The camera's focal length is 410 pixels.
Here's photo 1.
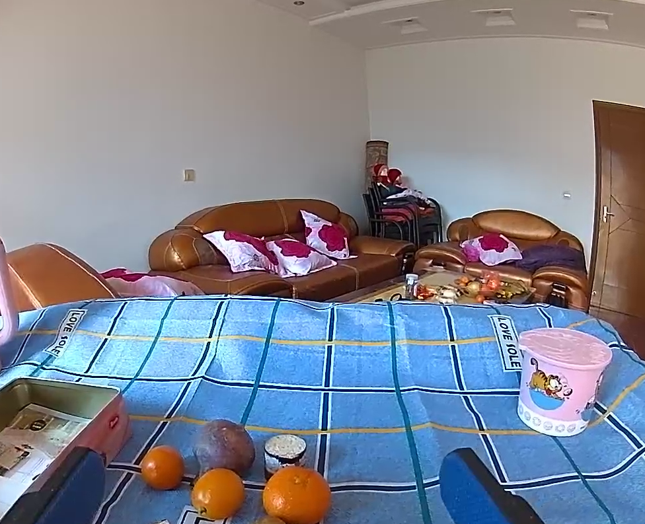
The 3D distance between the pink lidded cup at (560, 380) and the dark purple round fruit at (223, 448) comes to 0.305 m.
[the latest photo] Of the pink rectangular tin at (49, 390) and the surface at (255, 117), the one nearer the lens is the pink rectangular tin at (49, 390).
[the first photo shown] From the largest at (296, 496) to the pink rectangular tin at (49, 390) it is 0.297 m.
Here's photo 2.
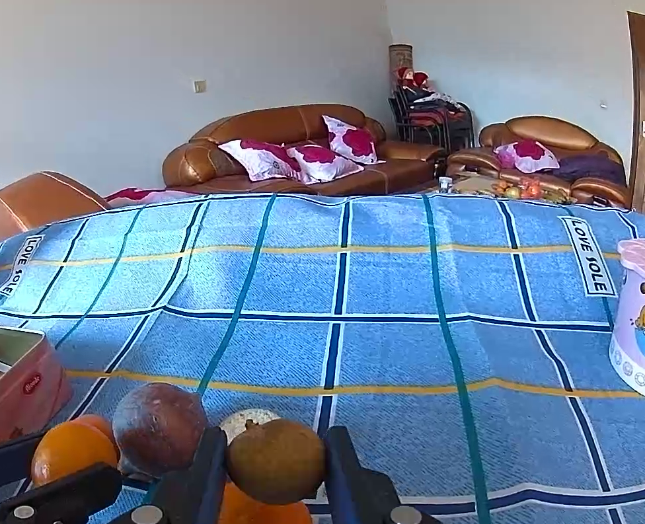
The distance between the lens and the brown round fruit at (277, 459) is 0.097 m.
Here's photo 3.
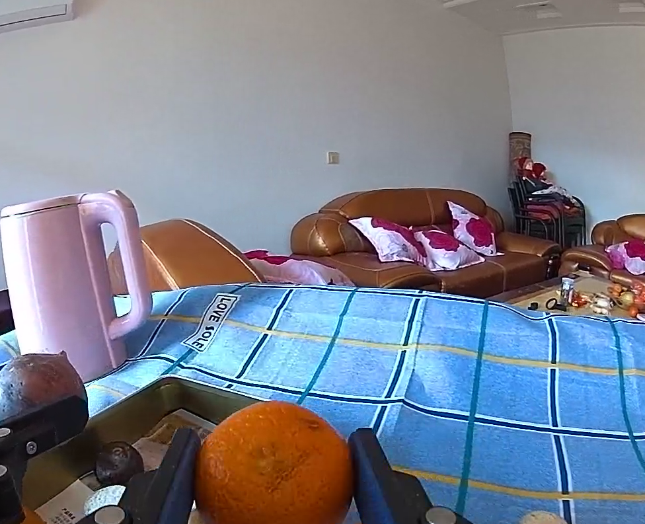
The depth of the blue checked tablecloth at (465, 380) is 0.343 m.
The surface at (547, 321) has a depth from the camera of 0.386 m.
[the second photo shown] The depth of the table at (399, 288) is 0.323 m.
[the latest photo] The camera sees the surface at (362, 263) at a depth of 2.232 m.
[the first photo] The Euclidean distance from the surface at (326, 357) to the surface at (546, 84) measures 4.324 m.
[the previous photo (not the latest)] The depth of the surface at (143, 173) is 2.405 m.
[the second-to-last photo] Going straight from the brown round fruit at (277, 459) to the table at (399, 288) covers 0.240 m.
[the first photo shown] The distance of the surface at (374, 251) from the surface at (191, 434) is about 3.275 m.
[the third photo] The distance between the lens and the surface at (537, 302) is 1.632 m.
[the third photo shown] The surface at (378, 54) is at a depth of 3.019 m.
